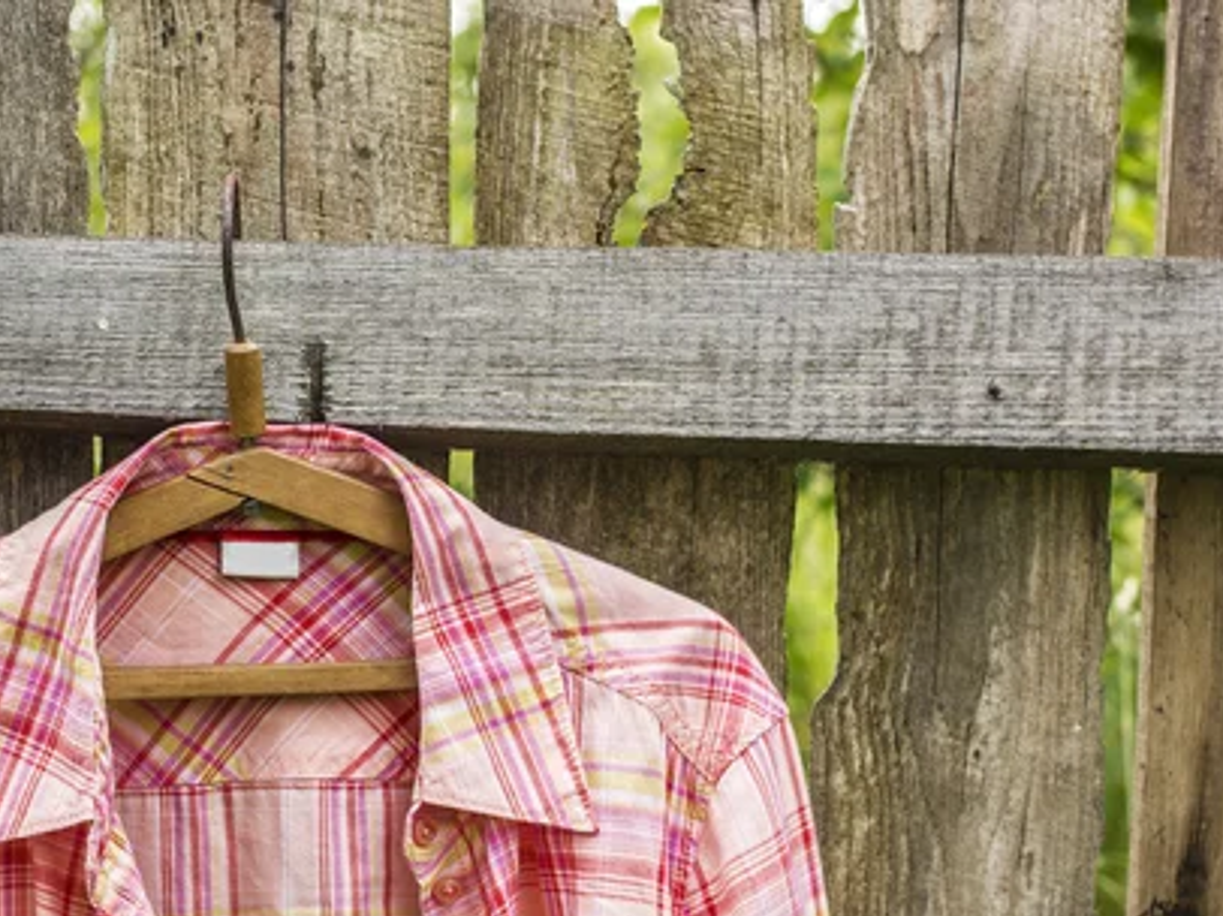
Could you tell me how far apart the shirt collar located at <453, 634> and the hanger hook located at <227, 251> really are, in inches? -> Around 6.9 inches
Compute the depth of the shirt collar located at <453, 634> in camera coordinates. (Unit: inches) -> Around 38.4 inches
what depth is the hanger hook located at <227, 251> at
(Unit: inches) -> Around 37.9 inches
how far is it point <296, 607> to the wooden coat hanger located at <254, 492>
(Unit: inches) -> Around 2.5 inches
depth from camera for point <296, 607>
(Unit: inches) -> Around 40.2 inches
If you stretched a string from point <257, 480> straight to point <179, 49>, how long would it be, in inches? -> Around 8.2 inches
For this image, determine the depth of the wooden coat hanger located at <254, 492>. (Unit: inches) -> Around 38.6 inches
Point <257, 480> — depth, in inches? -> Around 38.6 inches
